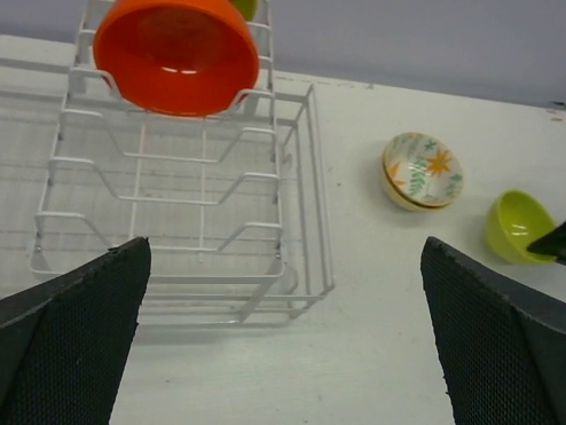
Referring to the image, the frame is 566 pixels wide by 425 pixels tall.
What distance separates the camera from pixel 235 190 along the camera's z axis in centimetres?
59.7

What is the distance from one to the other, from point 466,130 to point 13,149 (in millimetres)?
686

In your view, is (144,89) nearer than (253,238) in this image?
Yes

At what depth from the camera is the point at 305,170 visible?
25.22 inches

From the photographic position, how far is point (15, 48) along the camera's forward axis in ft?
2.028

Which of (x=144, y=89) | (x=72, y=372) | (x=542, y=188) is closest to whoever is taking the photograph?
(x=72, y=372)

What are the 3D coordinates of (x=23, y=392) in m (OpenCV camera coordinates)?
(-0.047, 0.032, 0.083)

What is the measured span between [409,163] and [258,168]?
22.7 centimetres

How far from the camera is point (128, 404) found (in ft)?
1.509

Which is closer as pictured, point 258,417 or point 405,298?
point 258,417

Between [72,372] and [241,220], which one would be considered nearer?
[72,372]

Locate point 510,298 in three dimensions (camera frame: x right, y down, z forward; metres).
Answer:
(0.047, 0.018, 0.091)

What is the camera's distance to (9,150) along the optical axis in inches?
21.52

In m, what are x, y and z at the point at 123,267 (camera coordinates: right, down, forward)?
(-0.043, 0.015, 0.123)

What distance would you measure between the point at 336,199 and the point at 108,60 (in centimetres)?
38.6

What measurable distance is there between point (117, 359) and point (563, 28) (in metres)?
0.849

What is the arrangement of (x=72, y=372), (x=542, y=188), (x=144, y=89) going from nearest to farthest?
(x=72, y=372), (x=144, y=89), (x=542, y=188)

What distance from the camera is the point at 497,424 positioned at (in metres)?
0.093

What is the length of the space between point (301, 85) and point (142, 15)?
0.431 m

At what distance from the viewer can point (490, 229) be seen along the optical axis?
24.23 inches

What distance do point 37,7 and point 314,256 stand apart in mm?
501

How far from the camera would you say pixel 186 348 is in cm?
49.6

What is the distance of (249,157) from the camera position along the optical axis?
2.054 ft
